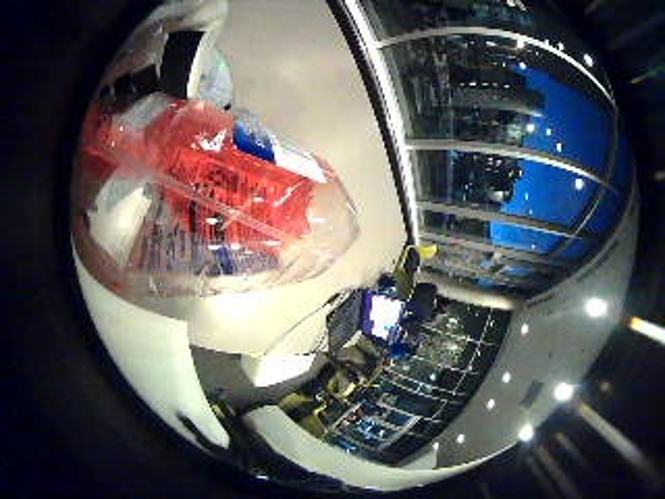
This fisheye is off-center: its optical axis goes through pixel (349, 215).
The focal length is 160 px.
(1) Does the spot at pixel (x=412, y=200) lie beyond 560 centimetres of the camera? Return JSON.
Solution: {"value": false}
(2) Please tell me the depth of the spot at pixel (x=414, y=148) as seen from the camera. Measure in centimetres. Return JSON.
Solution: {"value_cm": 188}
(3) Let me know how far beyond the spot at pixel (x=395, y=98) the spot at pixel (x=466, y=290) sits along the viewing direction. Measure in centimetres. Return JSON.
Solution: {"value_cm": 169}
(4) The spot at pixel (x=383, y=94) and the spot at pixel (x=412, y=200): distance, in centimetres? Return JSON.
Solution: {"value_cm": 162}
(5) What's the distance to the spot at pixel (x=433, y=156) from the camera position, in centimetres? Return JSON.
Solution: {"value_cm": 206}
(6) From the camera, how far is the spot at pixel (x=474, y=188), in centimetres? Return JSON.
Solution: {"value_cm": 188}
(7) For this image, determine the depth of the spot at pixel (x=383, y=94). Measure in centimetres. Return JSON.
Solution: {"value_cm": 138}
